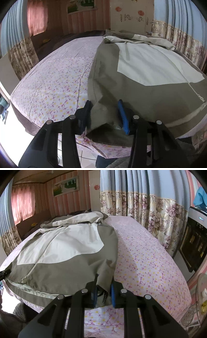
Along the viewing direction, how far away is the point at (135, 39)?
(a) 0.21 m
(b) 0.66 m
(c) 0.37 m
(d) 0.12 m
c
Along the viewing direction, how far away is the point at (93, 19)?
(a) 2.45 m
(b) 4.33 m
a
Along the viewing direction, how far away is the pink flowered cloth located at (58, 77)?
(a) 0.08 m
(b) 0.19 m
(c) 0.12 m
b
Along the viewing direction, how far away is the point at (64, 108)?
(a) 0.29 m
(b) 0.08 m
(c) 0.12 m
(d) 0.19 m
c
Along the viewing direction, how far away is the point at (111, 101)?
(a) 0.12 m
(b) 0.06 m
a
